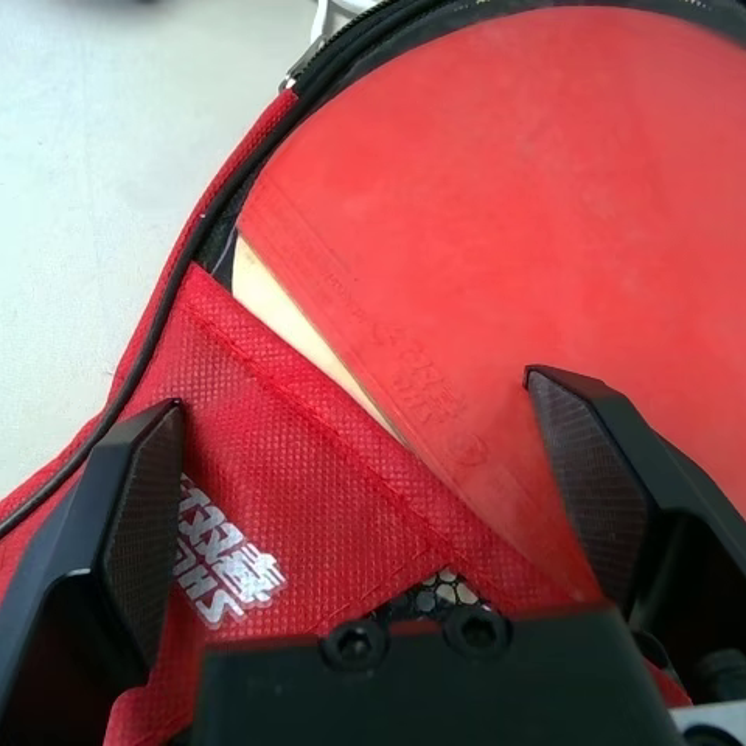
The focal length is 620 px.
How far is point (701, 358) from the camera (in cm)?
12.2
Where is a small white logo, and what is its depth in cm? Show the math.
Location: (221, 550)
Endpoints: (182, 589), (238, 529)
Size in pixels = √((238 − 182)² + (589 − 529)²) = 82 px
Real size ≈ 1.4 cm
Depth = focal length × real size ÷ size in pixels = 620 × 1.4 ÷ 82 = 10.6 cm
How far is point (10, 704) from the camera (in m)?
0.063
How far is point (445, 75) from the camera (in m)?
0.140
